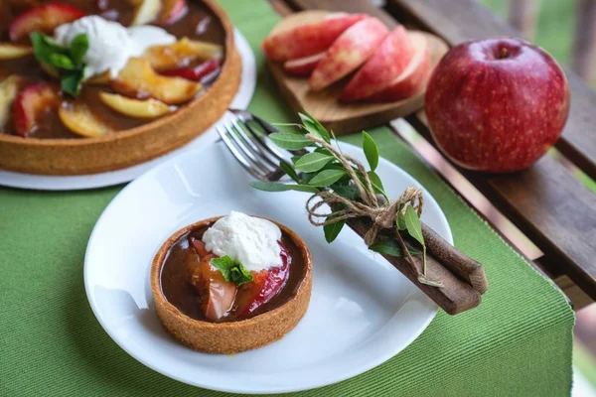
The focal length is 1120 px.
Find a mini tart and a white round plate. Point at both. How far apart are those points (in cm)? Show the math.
Mini tart: at (230, 330), depth ~ 59.5 cm
White round plate: at (338, 300), depth ~ 64.5 cm
Gap in the image plane ~ 6.0 cm
Depth gap = 64.5 - 59.5 = 5.0 cm
Straight-line distance = sqrt(gap in the image plane**2 + depth gap**2) = sqrt(6.0**2 + 5.0**2) = 7.8 cm
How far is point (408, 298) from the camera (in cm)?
62.8
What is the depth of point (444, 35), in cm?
89.2
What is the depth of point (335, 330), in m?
0.626
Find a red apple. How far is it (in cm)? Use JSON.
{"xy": [497, 104], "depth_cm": 70.3}
